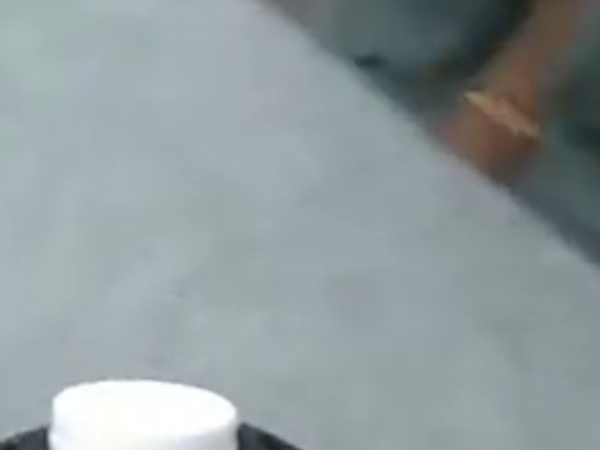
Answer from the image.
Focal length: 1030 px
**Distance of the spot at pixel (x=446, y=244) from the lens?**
About 0.487 m

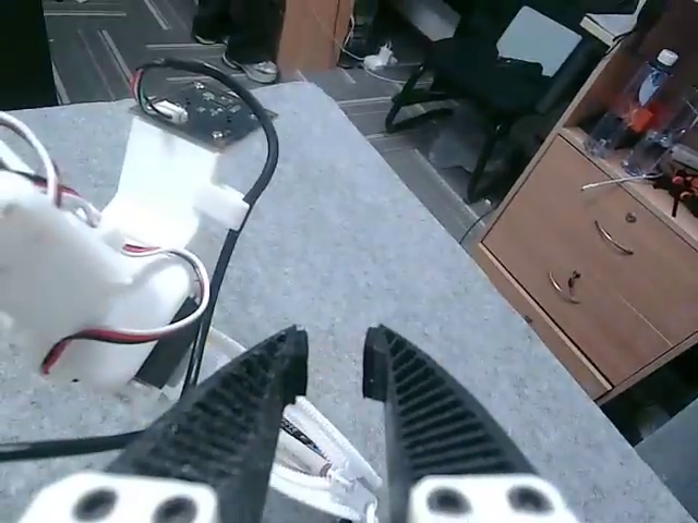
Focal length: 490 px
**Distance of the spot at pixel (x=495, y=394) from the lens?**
About 0.467 m

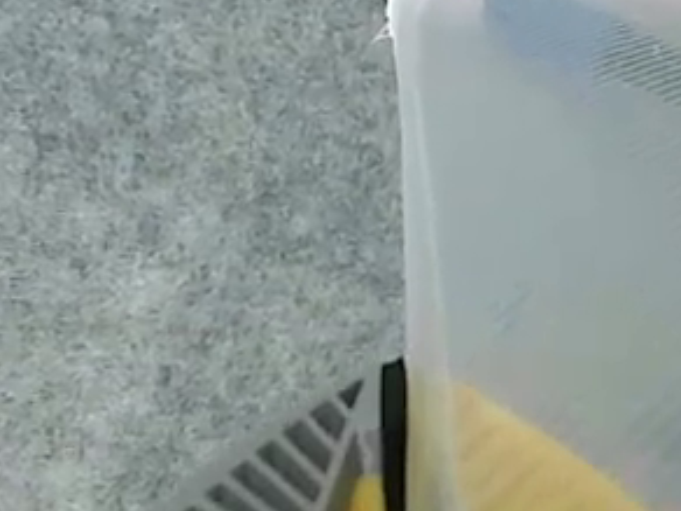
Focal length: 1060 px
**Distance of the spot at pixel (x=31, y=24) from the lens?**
About 0.258 m

